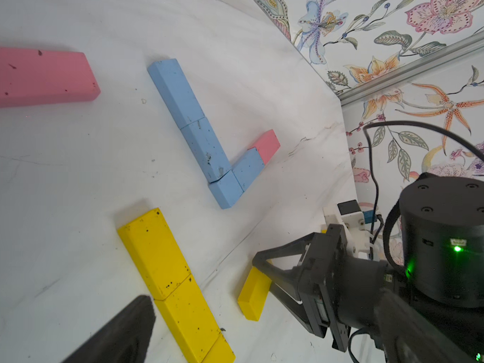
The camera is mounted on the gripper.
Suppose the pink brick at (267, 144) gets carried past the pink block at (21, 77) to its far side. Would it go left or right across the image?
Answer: left
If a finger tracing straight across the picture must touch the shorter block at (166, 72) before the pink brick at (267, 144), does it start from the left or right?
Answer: left
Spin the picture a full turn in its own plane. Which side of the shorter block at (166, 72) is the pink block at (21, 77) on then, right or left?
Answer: left
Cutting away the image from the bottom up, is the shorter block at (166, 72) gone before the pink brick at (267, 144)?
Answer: no
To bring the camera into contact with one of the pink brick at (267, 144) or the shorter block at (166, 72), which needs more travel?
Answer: the pink brick
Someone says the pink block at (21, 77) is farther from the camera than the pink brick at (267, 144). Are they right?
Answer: no
